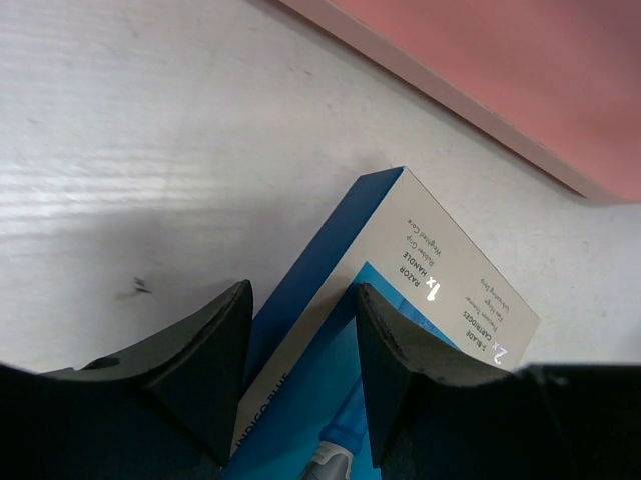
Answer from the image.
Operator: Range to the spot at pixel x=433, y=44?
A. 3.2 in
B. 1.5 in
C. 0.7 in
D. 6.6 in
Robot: D. 6.6 in
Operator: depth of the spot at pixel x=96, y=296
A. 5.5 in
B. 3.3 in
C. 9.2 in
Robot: A. 5.5 in
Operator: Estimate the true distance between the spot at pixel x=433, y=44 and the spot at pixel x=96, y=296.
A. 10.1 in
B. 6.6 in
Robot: B. 6.6 in
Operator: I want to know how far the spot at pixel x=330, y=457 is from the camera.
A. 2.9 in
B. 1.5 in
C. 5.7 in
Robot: C. 5.7 in
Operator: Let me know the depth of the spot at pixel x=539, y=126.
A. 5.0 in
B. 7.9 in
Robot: B. 7.9 in
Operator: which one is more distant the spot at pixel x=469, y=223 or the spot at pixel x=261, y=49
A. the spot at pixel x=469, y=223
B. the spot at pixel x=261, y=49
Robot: A. the spot at pixel x=469, y=223
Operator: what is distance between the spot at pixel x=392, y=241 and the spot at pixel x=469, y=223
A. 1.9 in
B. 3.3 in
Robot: B. 3.3 in
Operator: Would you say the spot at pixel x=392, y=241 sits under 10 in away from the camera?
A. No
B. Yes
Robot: B. Yes
